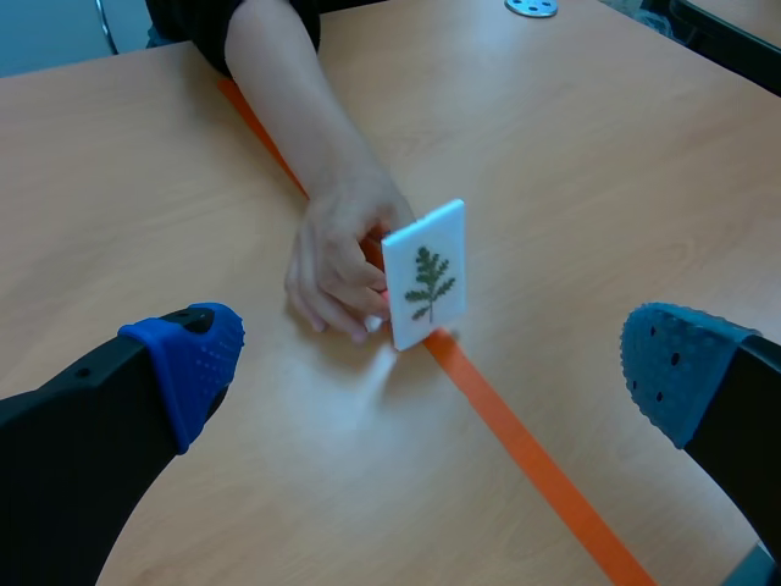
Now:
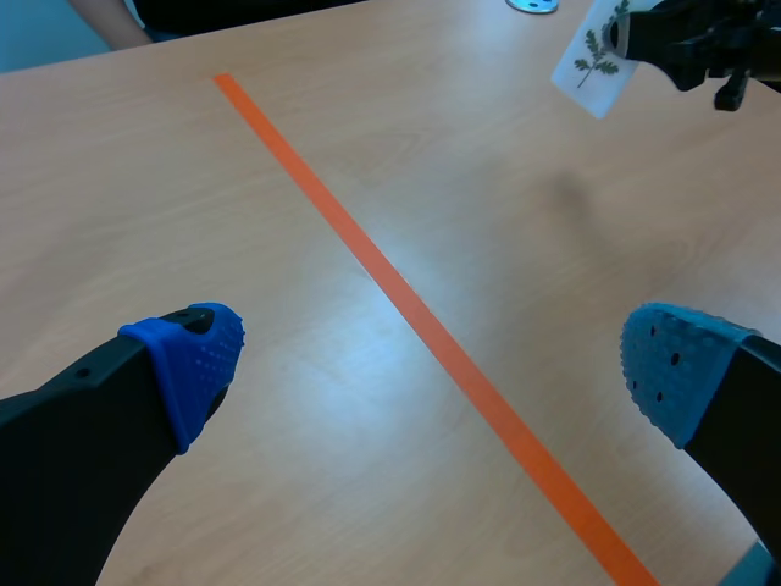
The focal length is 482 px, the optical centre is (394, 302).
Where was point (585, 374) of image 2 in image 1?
[585, 377]
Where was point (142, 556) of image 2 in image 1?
[143, 558]
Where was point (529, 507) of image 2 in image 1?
[528, 510]
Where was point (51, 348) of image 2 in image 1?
[53, 351]
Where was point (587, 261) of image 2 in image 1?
[587, 264]
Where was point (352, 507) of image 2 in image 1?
[352, 510]
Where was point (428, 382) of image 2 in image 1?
[429, 385]
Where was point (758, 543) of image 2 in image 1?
[758, 546]
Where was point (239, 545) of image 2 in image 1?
[240, 547]
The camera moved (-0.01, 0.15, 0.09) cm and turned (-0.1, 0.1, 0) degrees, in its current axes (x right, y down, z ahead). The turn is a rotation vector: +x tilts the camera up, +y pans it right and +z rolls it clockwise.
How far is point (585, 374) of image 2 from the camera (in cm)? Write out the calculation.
Same point in image 1: (585, 377)
Lens distortion: small
Without the rotation = (585, 377) rotated by (0.1, -0.1, 0) degrees = (584, 376)
Shift in y = 376 - 374 = 2 px, too small to triangulate
Estimated depth ~ 32.5 cm
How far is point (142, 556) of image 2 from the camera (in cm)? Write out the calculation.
Same point in image 1: (143, 558)
Lens distortion: small
Without the rotation = (143, 558) rotated by (0.1, -0.1, 0) degrees = (142, 557)
Shift in y = 557 - 556 = 1 px, too small to triangulate
Estimated depth ~ 24.5 cm
